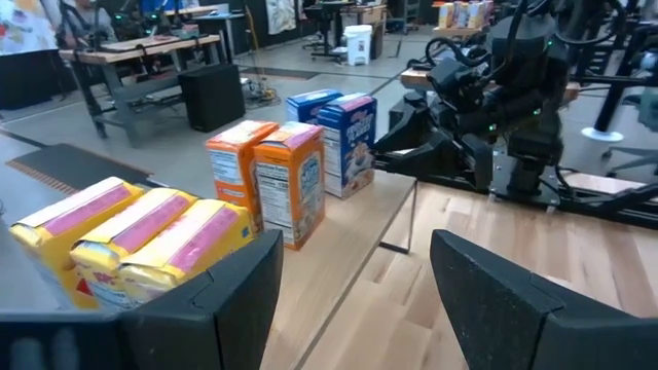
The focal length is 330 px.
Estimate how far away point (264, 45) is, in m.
5.687
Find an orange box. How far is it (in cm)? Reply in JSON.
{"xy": [289, 153], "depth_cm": 30.4}
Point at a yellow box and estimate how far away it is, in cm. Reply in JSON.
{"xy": [129, 230], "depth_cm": 20.1}
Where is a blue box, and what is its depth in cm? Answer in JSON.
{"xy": [348, 114], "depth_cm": 39.6}
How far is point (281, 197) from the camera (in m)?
0.332
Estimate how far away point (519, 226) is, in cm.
61.8
